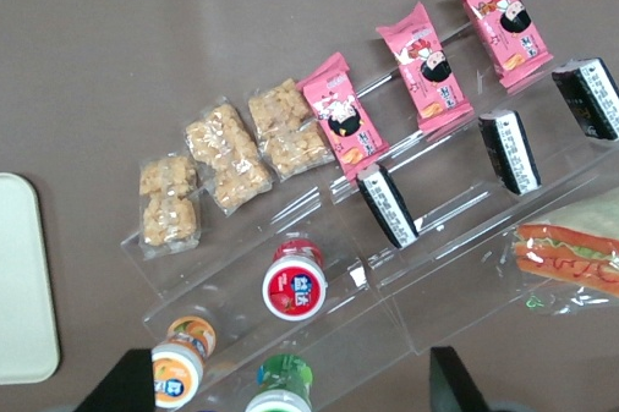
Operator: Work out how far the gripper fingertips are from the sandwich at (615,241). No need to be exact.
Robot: 27 centimetres
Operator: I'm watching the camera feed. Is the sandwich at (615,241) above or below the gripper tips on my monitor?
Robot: above
